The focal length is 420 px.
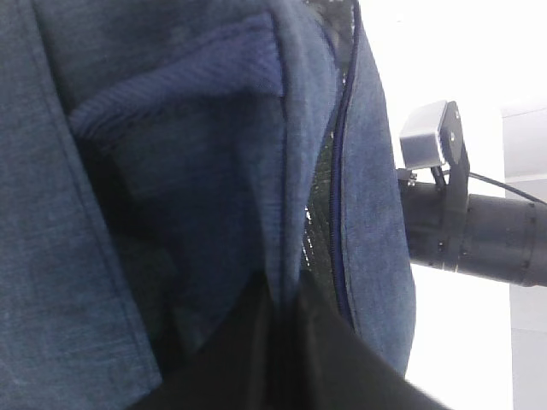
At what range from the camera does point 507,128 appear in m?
0.798

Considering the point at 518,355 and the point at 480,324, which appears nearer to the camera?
the point at 480,324

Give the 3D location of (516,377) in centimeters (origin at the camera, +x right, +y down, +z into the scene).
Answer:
(58.0, 44.7, 101.4)

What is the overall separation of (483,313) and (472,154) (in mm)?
229

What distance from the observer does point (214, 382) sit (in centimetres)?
6.8

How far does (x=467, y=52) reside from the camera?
1.860 feet

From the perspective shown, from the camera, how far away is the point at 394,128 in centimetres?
48.6

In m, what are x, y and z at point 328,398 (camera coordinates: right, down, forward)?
(0.008, 0.031, 0.063)

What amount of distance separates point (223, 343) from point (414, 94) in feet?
1.647

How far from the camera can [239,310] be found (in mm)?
92

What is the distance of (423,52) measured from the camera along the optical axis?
54.7 cm

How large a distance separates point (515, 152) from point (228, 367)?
100.6cm

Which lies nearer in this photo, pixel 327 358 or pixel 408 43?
pixel 327 358

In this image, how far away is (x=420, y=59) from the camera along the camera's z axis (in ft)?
1.773

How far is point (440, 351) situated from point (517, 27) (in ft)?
1.311

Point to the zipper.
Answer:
[336, 186]

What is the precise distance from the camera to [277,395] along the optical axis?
9.0 cm

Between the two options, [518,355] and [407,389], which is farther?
[518,355]
